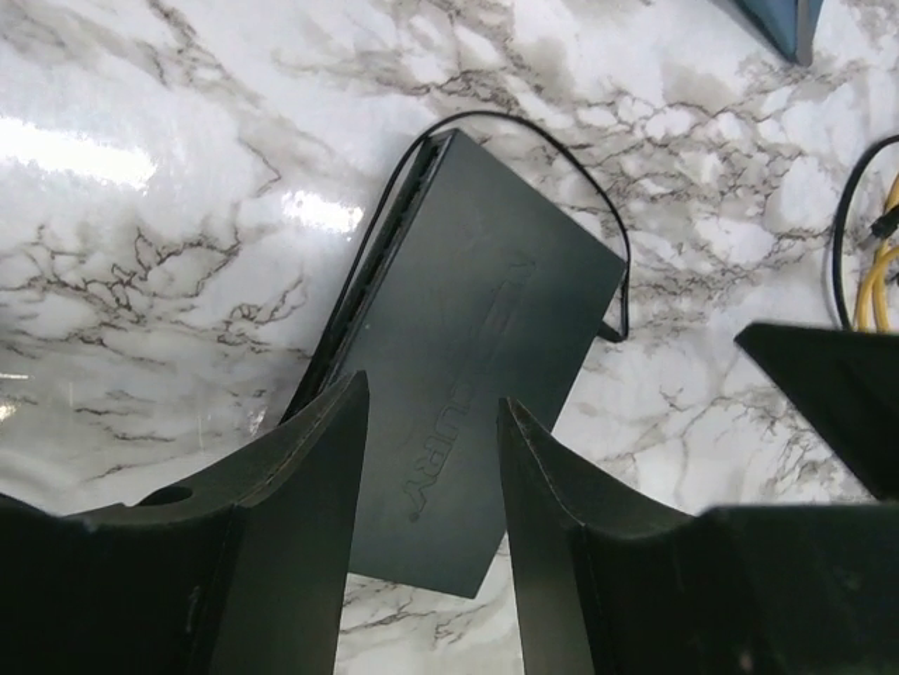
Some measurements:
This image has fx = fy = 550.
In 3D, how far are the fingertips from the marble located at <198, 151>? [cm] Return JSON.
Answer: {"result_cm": 11.1}
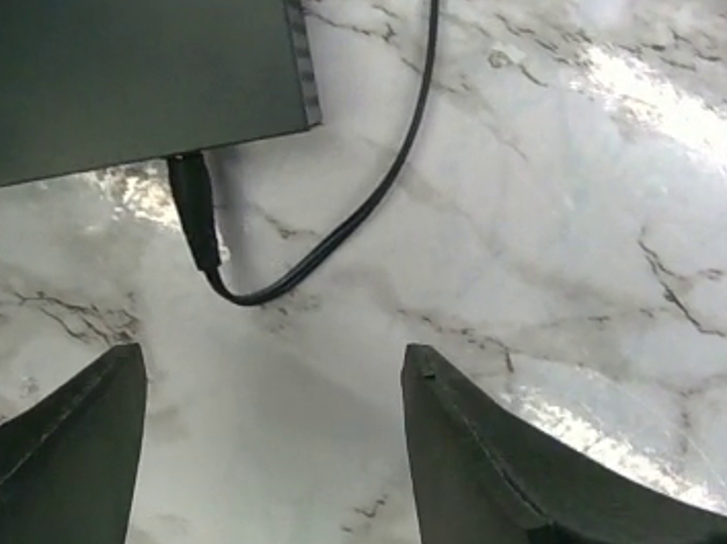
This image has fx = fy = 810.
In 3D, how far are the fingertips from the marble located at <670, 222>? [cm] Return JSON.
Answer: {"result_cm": 9.4}
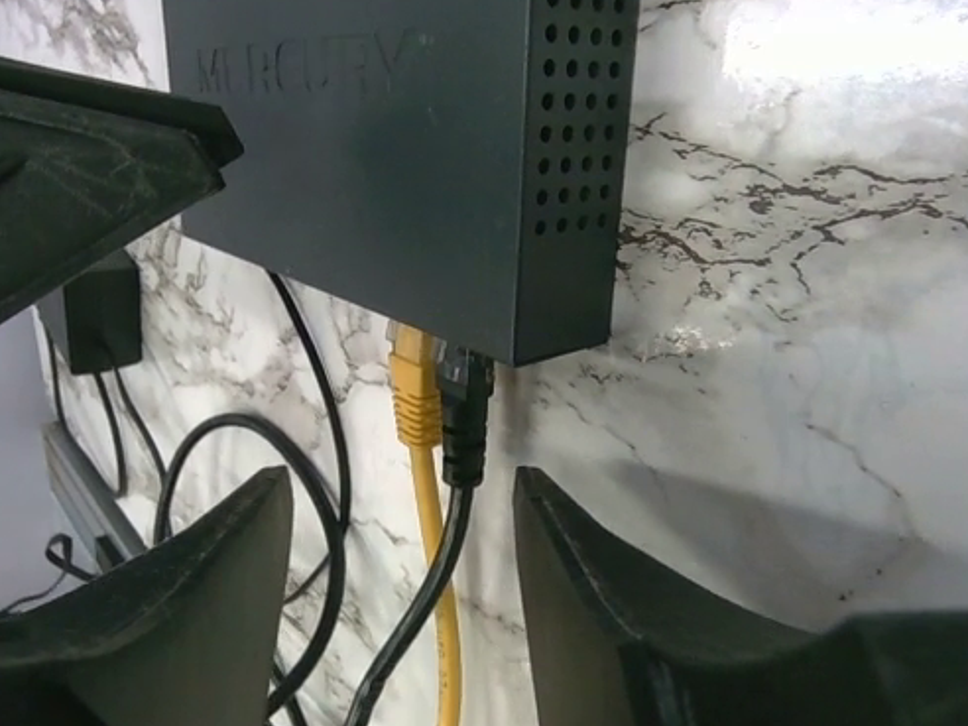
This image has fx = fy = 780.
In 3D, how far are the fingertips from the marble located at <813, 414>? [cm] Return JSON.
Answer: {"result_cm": 7.3}
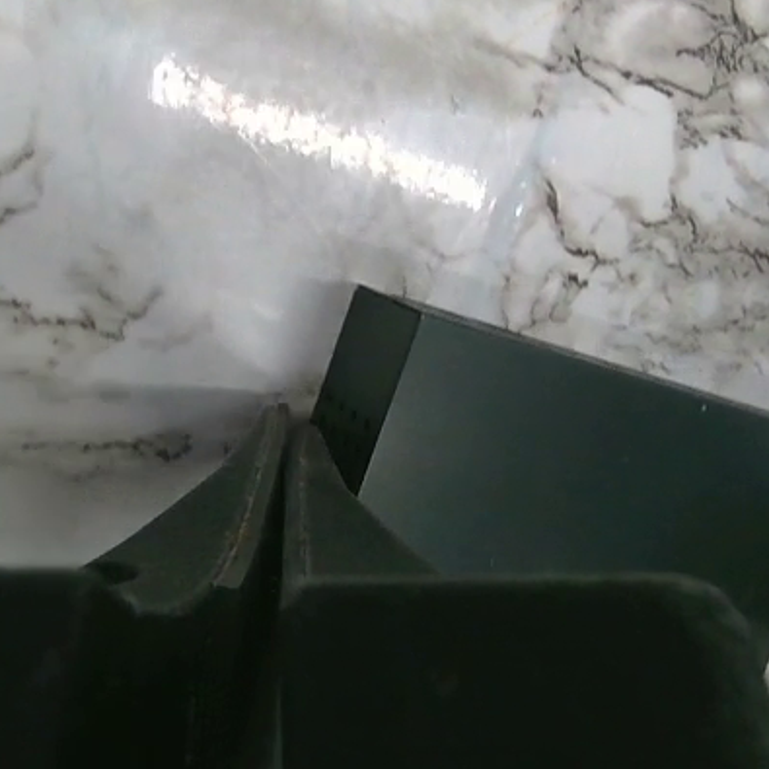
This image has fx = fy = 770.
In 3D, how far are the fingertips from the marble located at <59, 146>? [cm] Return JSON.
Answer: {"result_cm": 6.8}
